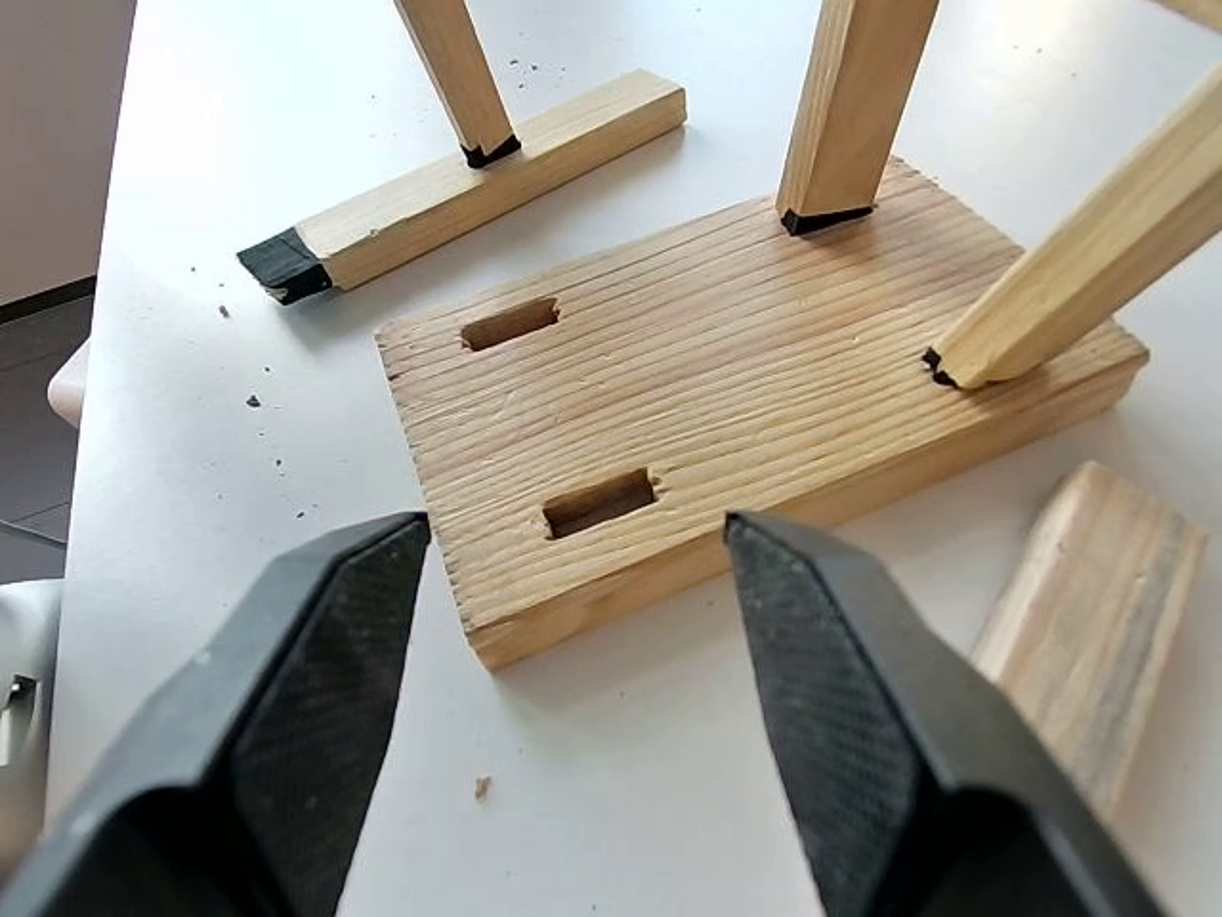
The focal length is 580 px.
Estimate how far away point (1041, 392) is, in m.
0.180
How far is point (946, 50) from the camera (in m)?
0.338
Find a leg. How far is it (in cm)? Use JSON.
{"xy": [867, 39], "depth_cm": 18.6}
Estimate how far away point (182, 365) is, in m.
0.256
